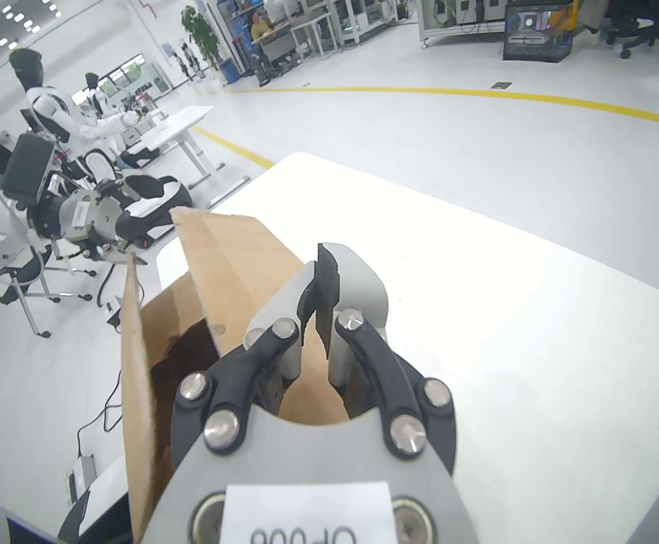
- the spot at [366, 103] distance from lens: 239.4 cm.
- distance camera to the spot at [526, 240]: 35.8 cm.
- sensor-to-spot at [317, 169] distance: 72.3 cm.
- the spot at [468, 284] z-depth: 35.6 cm.
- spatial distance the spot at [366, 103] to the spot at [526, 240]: 256.8 cm.
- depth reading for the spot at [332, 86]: 307.4 cm.
